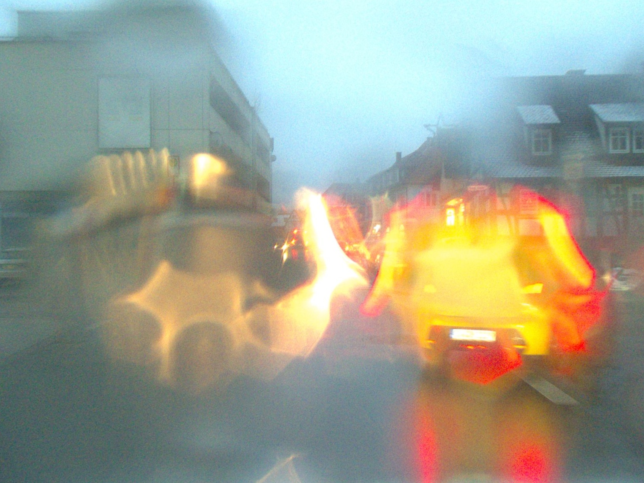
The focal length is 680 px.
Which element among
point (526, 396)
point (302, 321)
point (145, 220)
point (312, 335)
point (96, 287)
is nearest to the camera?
point (526, 396)

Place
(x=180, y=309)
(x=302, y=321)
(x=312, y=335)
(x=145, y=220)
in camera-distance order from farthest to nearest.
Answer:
(x=145, y=220), (x=180, y=309), (x=302, y=321), (x=312, y=335)

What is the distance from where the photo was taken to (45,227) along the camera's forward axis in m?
35.7

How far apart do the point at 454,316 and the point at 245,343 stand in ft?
12.3

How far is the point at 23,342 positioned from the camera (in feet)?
36.3

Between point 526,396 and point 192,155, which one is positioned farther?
point 192,155

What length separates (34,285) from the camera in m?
26.7

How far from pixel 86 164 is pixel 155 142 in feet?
12.3

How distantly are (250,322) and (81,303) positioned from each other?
14.8 m

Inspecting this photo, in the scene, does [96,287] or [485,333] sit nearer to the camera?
[485,333]

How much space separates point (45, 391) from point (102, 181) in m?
30.6

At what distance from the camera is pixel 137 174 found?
36.3 metres

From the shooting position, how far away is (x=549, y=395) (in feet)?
22.6

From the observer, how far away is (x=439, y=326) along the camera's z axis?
25.1ft

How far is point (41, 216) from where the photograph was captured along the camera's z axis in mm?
36601

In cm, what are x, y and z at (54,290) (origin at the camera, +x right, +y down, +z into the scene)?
(-969, 170, 2533)

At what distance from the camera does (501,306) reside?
7.40 m

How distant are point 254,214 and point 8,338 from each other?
43577 mm

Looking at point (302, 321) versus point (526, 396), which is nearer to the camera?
point (526, 396)

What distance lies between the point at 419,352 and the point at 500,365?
3.04ft

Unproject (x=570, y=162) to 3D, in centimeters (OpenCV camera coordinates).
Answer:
(697, -210, 1879)

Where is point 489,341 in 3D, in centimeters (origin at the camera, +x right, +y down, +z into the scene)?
(184, 104, 738)

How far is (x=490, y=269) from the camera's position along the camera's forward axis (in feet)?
24.8
